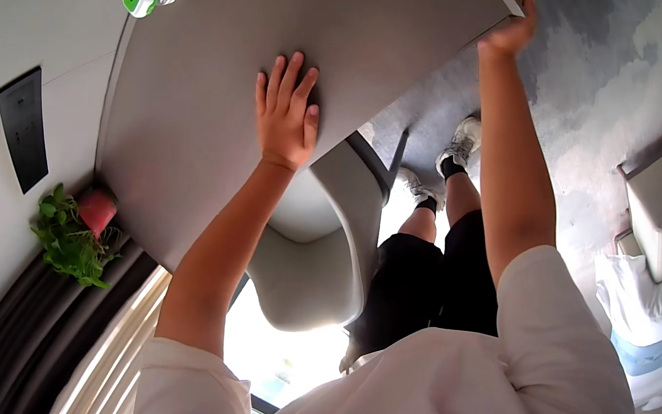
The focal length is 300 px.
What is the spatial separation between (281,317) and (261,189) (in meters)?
0.665

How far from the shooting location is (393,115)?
114.8 cm

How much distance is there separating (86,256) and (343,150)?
77.4cm

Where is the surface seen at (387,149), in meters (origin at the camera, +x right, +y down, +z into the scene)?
(0.235, -0.238, 1.220)

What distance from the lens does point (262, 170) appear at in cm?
43.1

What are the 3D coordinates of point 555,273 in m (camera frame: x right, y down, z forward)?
(0.227, 0.068, 0.235)

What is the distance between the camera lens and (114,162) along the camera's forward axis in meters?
0.698

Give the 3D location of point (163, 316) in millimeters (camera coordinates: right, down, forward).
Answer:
(-192, 128, 293)

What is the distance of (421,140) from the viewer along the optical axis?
1.158 meters

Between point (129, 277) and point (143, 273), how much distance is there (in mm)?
94

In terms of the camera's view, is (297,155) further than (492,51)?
Yes

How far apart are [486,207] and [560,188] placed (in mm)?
1138

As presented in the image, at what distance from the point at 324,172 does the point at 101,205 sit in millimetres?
746

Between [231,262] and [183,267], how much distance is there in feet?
0.192

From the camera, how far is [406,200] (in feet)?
4.015

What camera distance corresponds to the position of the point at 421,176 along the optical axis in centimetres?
128.0

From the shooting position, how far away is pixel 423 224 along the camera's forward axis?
3.358 feet

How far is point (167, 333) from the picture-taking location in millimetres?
285

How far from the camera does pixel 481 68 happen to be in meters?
0.348
